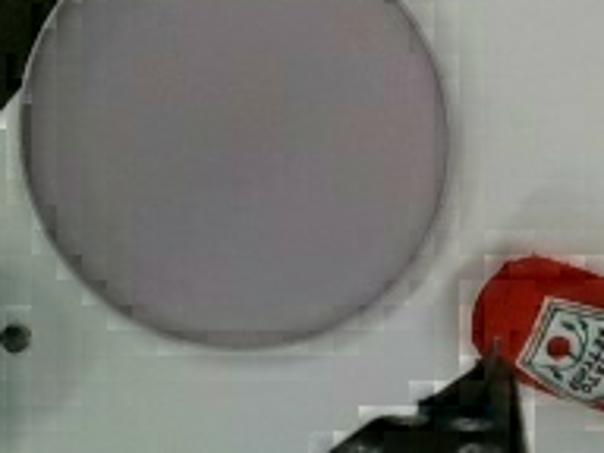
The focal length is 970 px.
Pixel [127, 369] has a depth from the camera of 586 mm.
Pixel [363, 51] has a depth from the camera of 563 mm.
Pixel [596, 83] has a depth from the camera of 561 mm.
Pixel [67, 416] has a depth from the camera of 592 mm.
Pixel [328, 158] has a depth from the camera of 564 mm.
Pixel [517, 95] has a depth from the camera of 566 mm.
